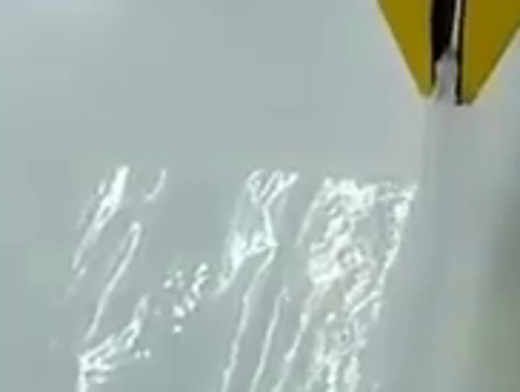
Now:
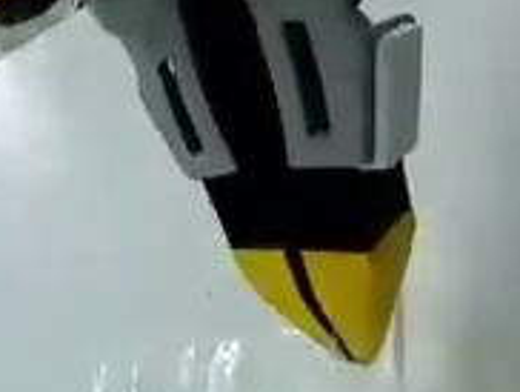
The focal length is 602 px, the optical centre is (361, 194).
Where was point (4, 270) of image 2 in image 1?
[40, 64]
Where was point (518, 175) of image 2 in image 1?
out of view
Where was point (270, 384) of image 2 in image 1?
[305, 223]
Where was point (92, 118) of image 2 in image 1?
out of view
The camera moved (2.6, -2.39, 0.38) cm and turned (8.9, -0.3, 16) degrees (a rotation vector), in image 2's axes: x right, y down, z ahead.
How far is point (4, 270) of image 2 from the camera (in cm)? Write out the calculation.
Same point in image 1: (40, 64)
Lens distortion: too large to triangulate
Depth by eye ≈ 40.0 cm
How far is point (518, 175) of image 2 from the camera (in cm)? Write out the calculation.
Same point in image 1: out of view, so can't triangulate
Depth by eye ≈ 26.7 cm
